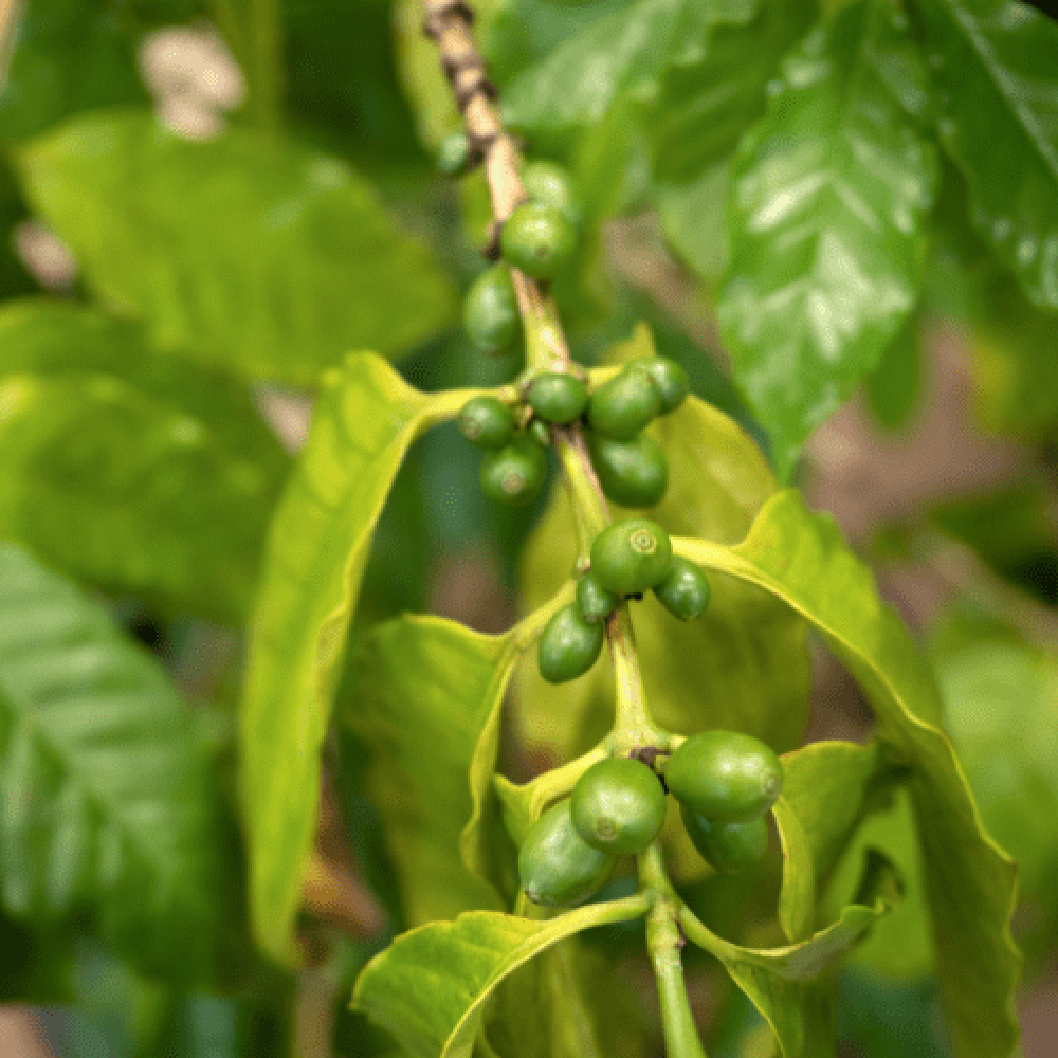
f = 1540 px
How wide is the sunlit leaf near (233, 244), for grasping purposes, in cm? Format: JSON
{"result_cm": 4.6}
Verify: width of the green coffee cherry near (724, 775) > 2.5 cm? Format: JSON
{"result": false}
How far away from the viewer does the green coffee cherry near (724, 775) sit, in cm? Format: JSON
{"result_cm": 16.8}
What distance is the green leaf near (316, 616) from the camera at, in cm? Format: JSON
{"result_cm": 21.1}
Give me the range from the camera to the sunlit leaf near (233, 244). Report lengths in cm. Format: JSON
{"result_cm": 30.7}
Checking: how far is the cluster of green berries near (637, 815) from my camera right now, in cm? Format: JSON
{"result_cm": 16.7}
